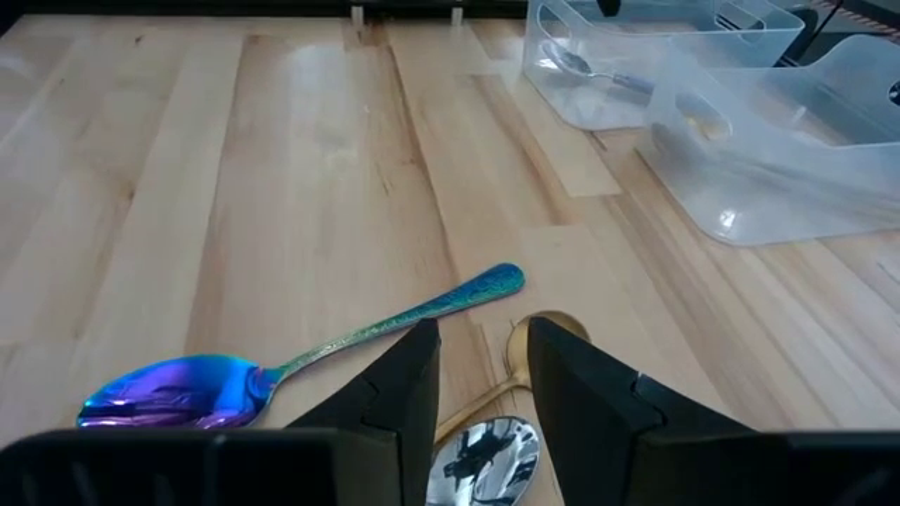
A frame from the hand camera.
### Should someone behind the camera, looking the same way, grab the iridescent spoon at <201, 391> with their right or left hand to avoid reaching across their body?
left

### If the iridescent spoon at <201, 391> and the silver spoon at <485, 461> were packed in a box in reverse order from how the photo shows them, which side would the iridescent spoon at <201, 391> be on, right or left?
right

